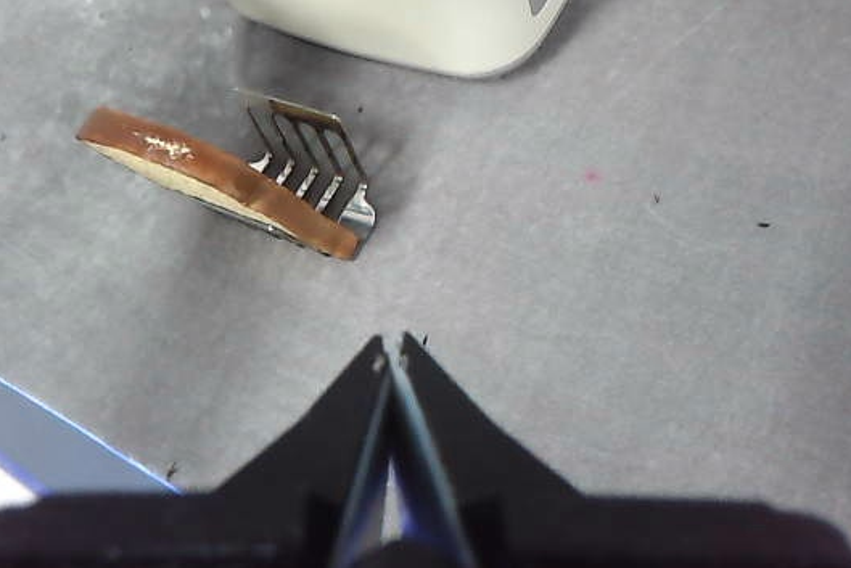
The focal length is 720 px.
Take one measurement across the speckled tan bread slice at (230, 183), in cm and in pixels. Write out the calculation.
True span: about 16.1 cm
Edges: (86, 121), (357, 239)
Span in the image = sqrt((357 - 86)^2 + (239 - 121)^2) = 296 px
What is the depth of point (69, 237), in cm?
51.5
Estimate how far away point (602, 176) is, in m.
0.411
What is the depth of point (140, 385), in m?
0.447
